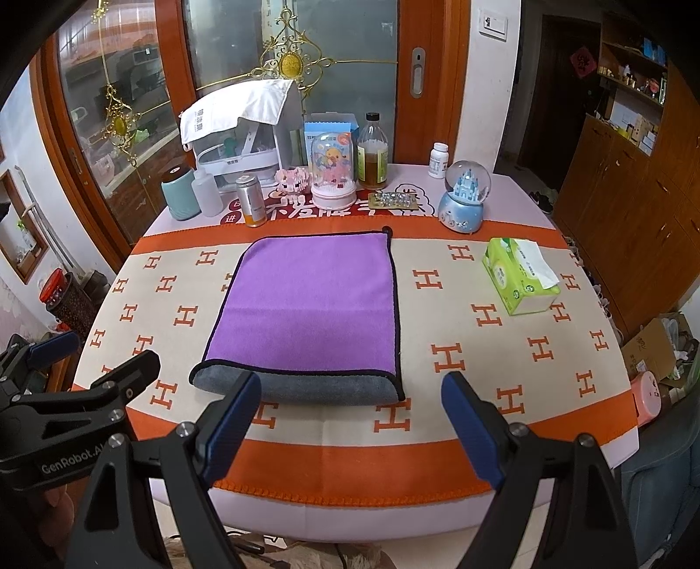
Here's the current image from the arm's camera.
Q1. Find the distance between the spot at (148,351) and the camera.
A1. 4.7 in

Q2. Guess how far the spot at (493,382) is from the lens.
A2. 13.2 in

Q3. Tell me how far into the scene the spot at (355,194) sits, measured from the camera.
A3. 23.2 in

Q4. Give an estimate of the distance between the spot at (355,194) and the spot at (496,327).
A4. 16.6 in

